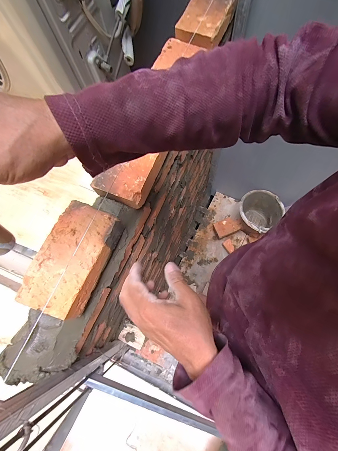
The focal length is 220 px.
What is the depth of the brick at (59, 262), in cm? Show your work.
Endpoints: (101, 211), (48, 315)
True size ≈ 20.5 cm
Size in the image = √((101 - 48)² + (315 - 211)²) = 117 px
Depth = focal length × true size / size in the image = 220 × 20.5 / 117 = 38.5 cm
